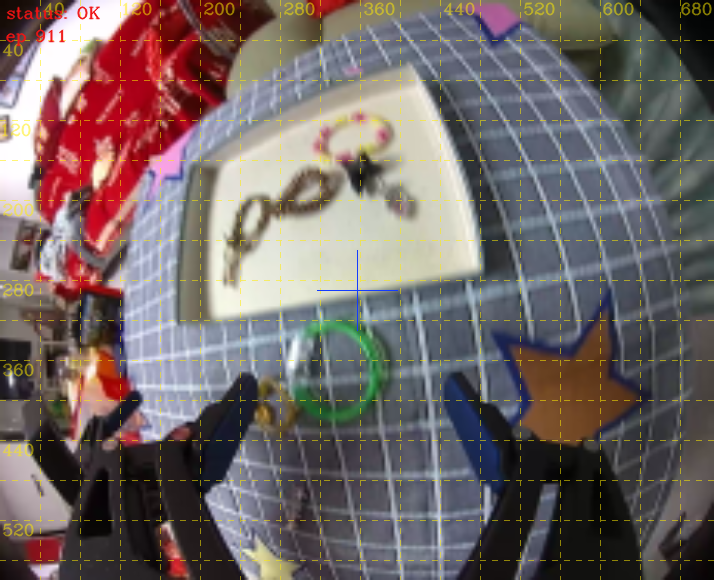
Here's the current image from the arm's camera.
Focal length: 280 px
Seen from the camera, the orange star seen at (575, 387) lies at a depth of 13.9 cm.
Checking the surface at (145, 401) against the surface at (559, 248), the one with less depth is the surface at (559, 248).
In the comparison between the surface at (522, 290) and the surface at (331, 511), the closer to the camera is the surface at (522, 290).
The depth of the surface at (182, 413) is 29.5 cm.
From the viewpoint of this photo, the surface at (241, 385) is 9.5 cm away.
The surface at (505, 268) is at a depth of 16.8 cm.
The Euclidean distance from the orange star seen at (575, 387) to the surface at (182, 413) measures 42.1 cm.
